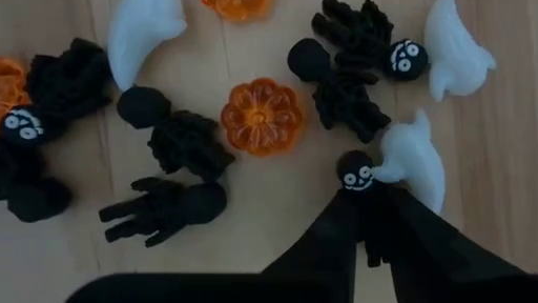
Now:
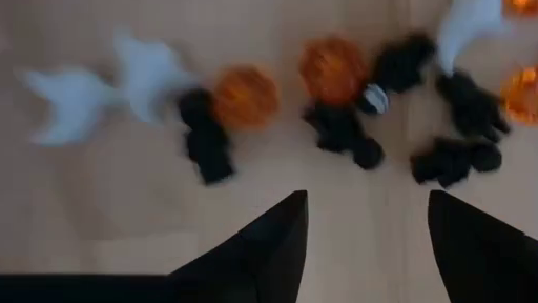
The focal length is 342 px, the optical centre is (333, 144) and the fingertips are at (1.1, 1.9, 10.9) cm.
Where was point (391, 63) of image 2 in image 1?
[36, 75]
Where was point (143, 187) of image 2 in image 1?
out of view
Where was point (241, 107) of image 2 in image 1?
out of view
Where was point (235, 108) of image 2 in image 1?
out of view
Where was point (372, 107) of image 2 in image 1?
[17, 135]
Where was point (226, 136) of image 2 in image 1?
out of view
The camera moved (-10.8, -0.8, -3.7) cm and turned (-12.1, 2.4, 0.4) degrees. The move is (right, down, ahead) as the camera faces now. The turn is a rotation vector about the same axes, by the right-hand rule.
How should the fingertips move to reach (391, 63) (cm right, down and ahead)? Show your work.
In image 1: (36, 75)
Lens distortion: small
Without the rotation = (36, 75) rotated by (12.1, -2.4, -0.4) degrees = (-13, -7)
Disparity in x = -13 - 391 = -404 px
Pixels from centre = -13 - 333 = -346 px
Depth = (focal length * move right - pixels from centre * move ahead) / disparity = (342 * (-10.8) - (-346) * (-3.7)) / (-404) = (-3693.6 - 1280.2) / (-404) = -4973.8 / (-404) = 12.3 cm
Right of the camera = (x - centre x) * depth / focal length = (391 - 333) * 12.3 / 342 = 2.1 cm
Down from the camera = (y - centre y) * depth / focal length = (63 - 144) * 12.3 / 342 = -2.9 cm
Offset = (right, down, depth) - fingertips = (2.1, -2.9, 12.3) - (1.1, 1.9, 10.9) = (1.0, -4.8, 1.4) cm
Would closing now pinch that exact spot? no
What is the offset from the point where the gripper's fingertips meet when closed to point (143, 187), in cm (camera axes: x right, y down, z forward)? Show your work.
In image 1: out of view, so can't triangulate
Estimated depth ~ 13.4 cm
Right of the camera = (x - centre x) * depth / focal length = (143 - 333) * 13.4 / 342 = -7.4 cm
Down from the camera = (y - centre y) * depth / focal length = (187 - 144) * 13.4 / 342 = 1.7 cm
Offset = (right, down, depth) - fingertips = (-7.4, 1.7, 13.4) - (1.1, 1.9, 10.9) = (-8.5, -0.2, 2.5) cm
Would closing now pinch that exact spot? no
